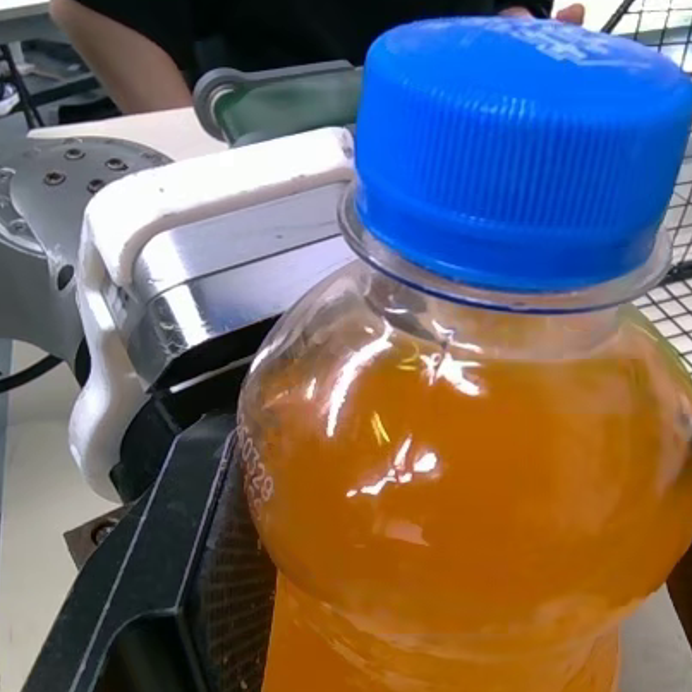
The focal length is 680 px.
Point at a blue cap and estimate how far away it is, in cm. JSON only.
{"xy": [522, 133], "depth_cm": 5.1}
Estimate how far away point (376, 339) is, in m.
0.07
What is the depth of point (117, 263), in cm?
10.0
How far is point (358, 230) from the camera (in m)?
0.06
